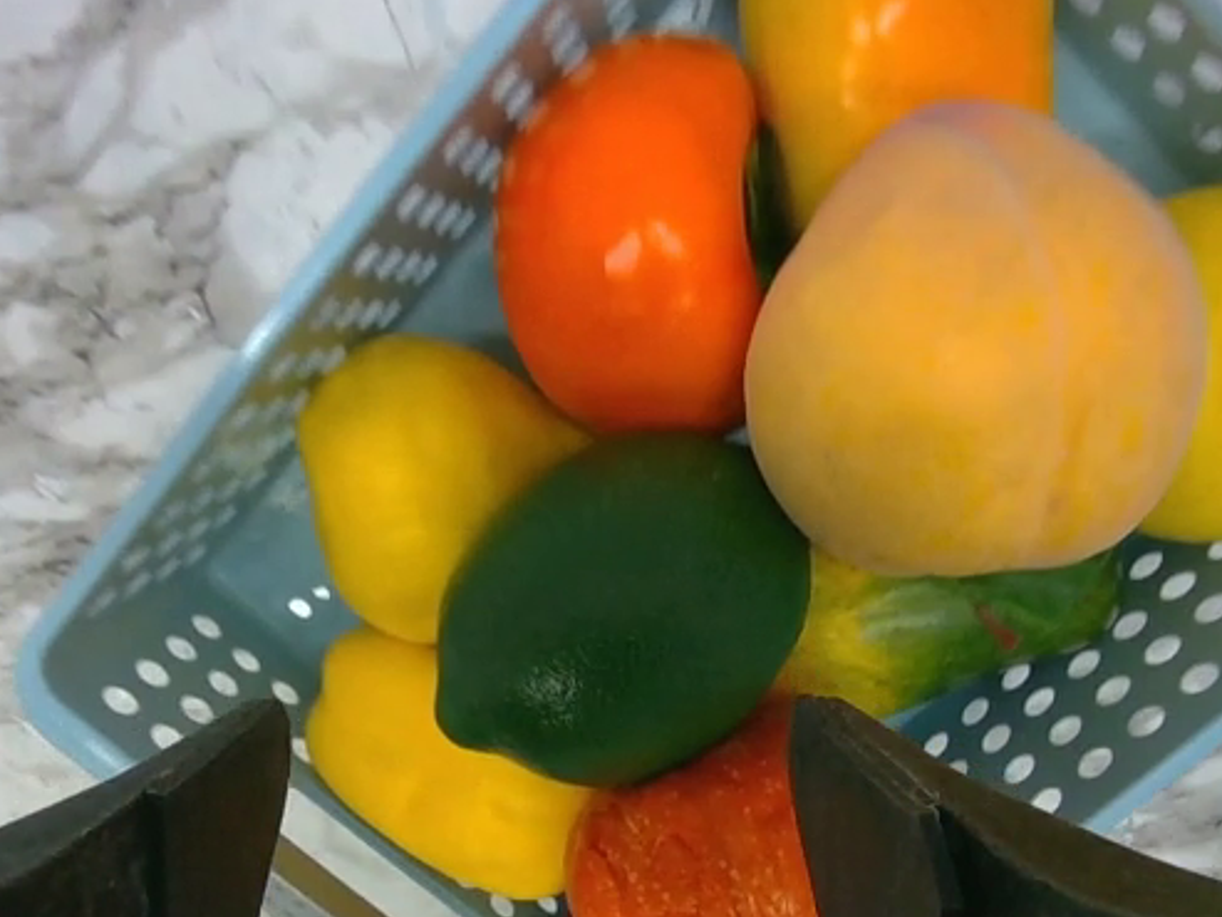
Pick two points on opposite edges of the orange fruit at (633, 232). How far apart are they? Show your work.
True span ≈ 5.1 cm
Endpoints: (496, 235), (746, 231)
Span in the image = √((746 − 496)² + (235 − 231)²) = 250 px
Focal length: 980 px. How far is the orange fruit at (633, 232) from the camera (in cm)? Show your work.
Depth = focal length × true span / span in the image = 980 × 5.1 / 250 = 20.0 cm
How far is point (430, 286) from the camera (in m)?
0.26
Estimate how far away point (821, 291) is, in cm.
16.5
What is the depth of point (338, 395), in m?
0.22
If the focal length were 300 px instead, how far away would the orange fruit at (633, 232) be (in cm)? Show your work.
Depth = focal length × true span / span in the image = 300 × 5.1 / 250 = 6.1 cm
